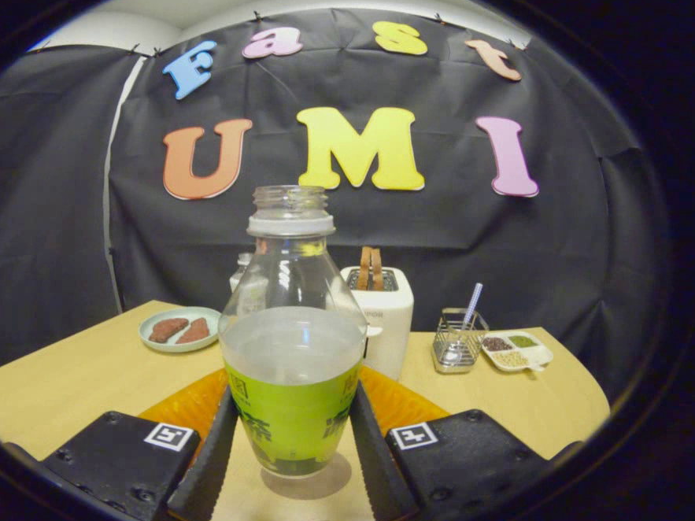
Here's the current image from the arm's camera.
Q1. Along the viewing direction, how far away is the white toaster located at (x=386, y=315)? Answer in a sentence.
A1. The white toaster located at (x=386, y=315) has a depth from the camera of 0.340 meters.

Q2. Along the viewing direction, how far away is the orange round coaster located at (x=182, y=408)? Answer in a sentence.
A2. The orange round coaster located at (x=182, y=408) has a depth from the camera of 0.075 meters.

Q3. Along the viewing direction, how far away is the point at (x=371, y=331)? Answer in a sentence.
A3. The point at (x=371, y=331) has a depth from the camera of 0.339 meters.

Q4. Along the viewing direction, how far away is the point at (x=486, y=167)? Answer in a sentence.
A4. The point at (x=486, y=167) has a depth from the camera of 0.566 meters.

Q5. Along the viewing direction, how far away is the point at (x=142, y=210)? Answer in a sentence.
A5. The point at (x=142, y=210) has a depth from the camera of 0.601 meters.

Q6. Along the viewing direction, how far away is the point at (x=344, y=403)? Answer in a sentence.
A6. The point at (x=344, y=403) has a depth from the camera of 0.102 meters.

